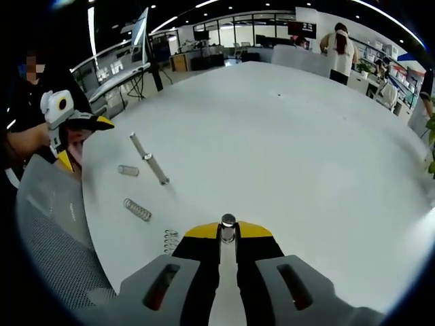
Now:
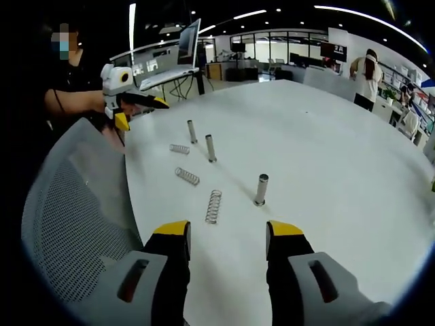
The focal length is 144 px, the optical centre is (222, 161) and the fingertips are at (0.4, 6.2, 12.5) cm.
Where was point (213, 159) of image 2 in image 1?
[165, 180]
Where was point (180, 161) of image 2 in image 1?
[130, 187]
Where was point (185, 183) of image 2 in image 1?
[136, 217]
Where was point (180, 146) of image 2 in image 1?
[128, 167]
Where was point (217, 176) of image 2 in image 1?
[171, 205]
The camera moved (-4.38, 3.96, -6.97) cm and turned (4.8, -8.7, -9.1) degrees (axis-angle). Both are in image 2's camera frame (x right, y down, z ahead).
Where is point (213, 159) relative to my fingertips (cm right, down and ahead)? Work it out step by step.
In image 1: (165, 180)
Lens distortion: too large to triangulate
Depth: about 28.4 cm
Right of the camera = (x - centre x) * depth / focal length = (213 - 222) * 28.4 / 144 = -1.8 cm
Down from the camera = (y - centre y) * depth / focal length = (159 - 161) * 28.4 / 144 = -0.4 cm
From the fingertips = (right, down, depth) - fingertips = (-1.8, -0.4, 28.4) - (0.4, 6.2, 12.5) = (-2.2, -6.6, 15.9) cm
If I closed now, would that point be between the fingertips? no
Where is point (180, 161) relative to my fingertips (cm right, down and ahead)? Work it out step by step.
In image 1: (130, 187)
Lens distortion: too large to triangulate
Depth: about 30.1 cm
Right of the camera: about -9.1 cm
Down from the camera: about 0.2 cm
From the fingertips = (right, down, depth) - fingertips = (-9.1, 0.2, 30.1) - (0.4, 6.2, 12.5) = (-9.5, -6.0, 17.6) cm
If I closed now, would that point be between the fingertips? no
